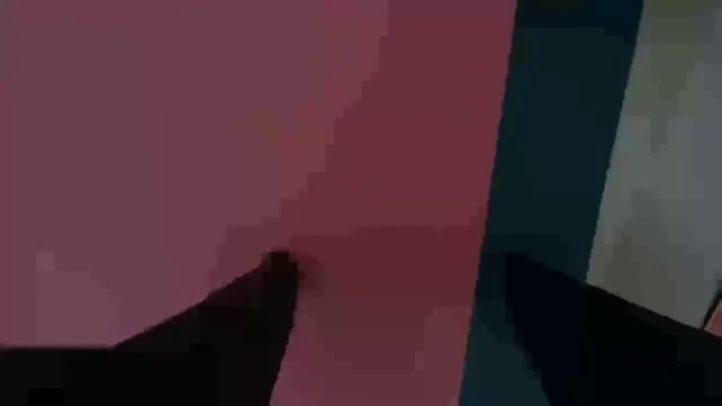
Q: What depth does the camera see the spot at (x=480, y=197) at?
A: Close to 9.3 centimetres.
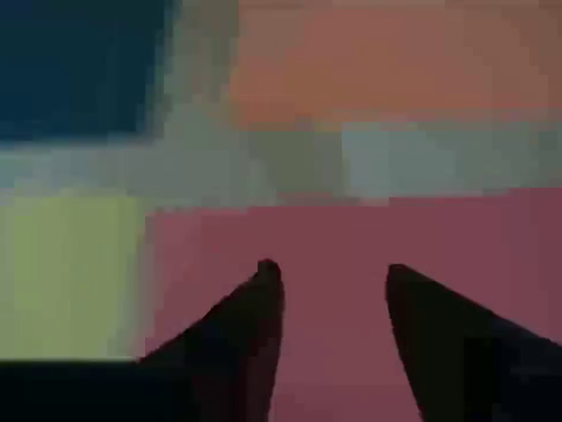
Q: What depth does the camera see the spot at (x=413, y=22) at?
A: Close to 40.3 centimetres.
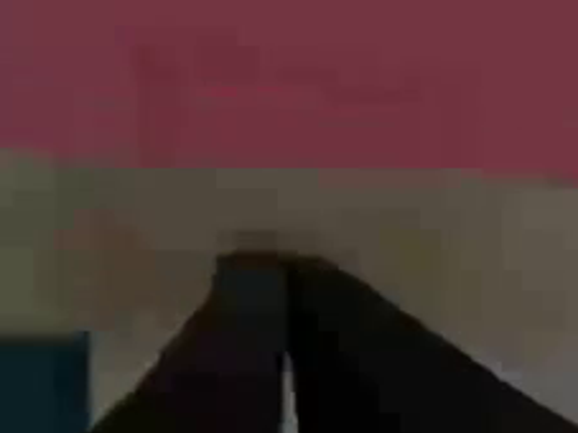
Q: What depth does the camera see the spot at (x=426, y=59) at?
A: Close to 11.1 centimetres.
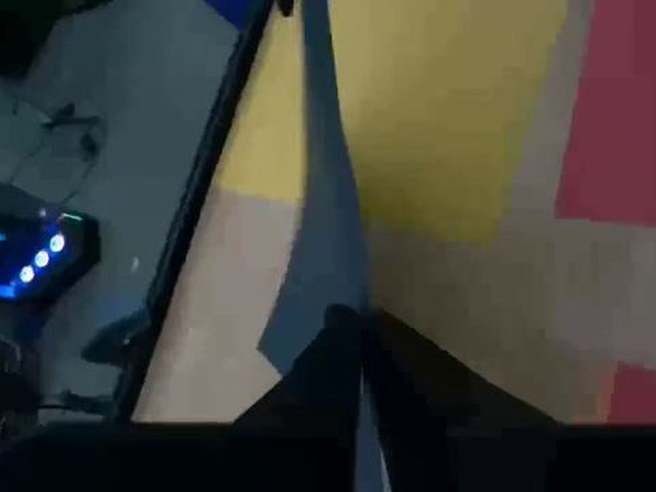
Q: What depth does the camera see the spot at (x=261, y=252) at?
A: Close to 42.2 centimetres.
